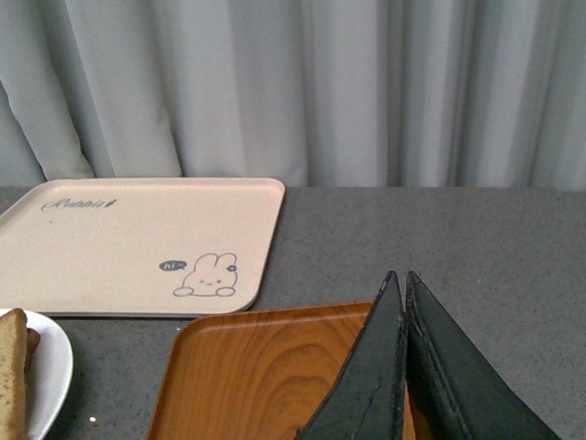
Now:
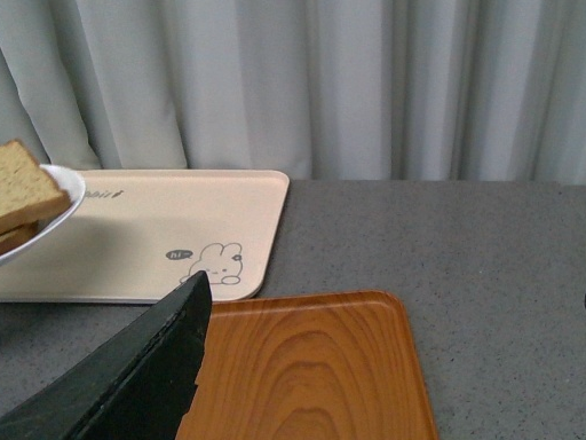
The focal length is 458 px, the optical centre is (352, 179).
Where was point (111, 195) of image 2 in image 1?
[104, 204]
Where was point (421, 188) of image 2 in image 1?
[418, 195]
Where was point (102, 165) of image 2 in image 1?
[95, 173]
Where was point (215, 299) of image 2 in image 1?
[209, 312]
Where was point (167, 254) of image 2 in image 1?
[161, 265]
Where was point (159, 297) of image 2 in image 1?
[153, 310]
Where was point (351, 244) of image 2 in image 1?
[348, 253]
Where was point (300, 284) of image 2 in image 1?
[296, 295]
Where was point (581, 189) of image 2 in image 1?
[580, 195]
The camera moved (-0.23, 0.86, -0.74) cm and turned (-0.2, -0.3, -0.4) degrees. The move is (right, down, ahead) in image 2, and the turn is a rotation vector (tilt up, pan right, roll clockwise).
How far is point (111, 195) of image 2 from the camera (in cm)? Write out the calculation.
In image 1: (104, 204)
Lens distortion: small
Corrected for the turn = (104, 204) rotated by (0.2, 0.3, 0.4) degrees = (107, 201)
Parallax in y = 201 − 195 = 6 px, too small to triangulate
Depth by eye ≈ 66.8 cm
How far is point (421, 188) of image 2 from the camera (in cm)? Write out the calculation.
In image 1: (418, 195)
Lens distortion: small
Corrected for the turn = (418, 195) rotated by (0.2, 0.3, 0.4) degrees = (420, 194)
Parallax in y = 194 − 188 = 6 px, too small to triangulate
Depth by eye ≈ 68.7 cm
